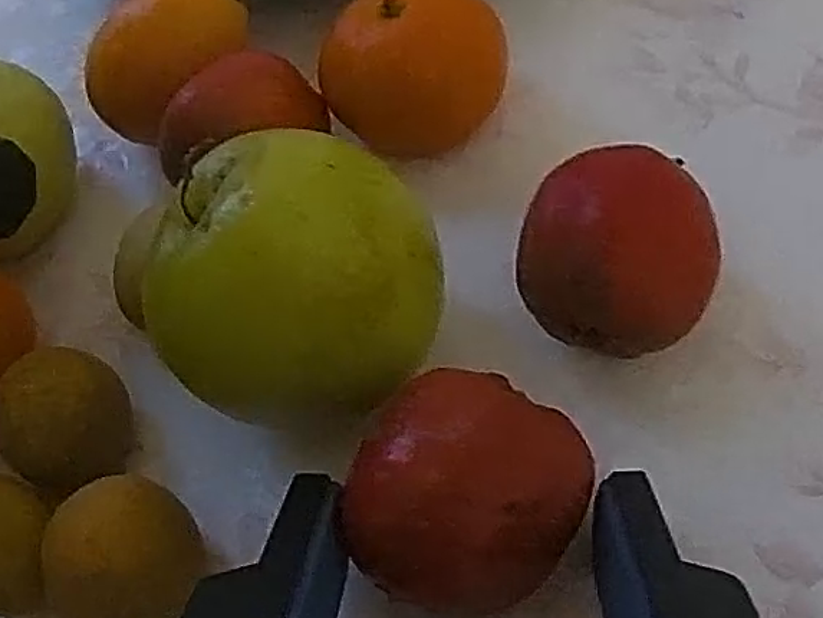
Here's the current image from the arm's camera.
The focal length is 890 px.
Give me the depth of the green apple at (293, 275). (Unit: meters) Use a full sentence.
The green apple at (293, 275) appears at a camera distance of 0.115 meters.
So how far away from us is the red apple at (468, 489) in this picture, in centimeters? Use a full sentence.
In camera coordinates, the red apple at (468, 489) has a depth of 10.8 centimeters.
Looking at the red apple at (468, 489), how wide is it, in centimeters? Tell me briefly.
The red apple at (468, 489) has a width of 3.0 centimeters.
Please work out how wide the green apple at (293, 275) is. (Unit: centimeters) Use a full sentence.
The width across the green apple at (293, 275) works out to 4.4 centimeters.
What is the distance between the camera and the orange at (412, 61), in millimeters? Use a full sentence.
Relative to the camera, the orange at (412, 61) sits at a depth of 155 millimeters.
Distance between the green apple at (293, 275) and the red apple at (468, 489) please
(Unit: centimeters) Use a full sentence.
A string stretched from the green apple at (293, 275) to the red apple at (468, 489) would measure 3.6 centimeters.
